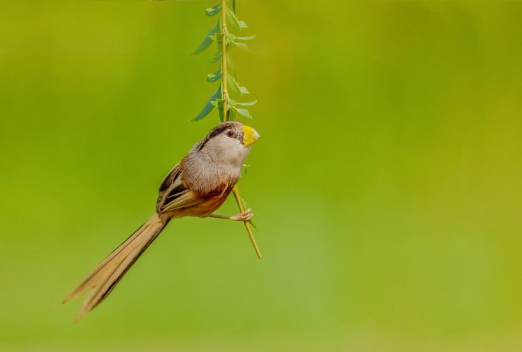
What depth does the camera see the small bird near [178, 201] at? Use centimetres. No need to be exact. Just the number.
58
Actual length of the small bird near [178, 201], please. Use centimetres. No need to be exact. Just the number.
17
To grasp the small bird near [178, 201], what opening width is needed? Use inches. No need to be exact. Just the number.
2
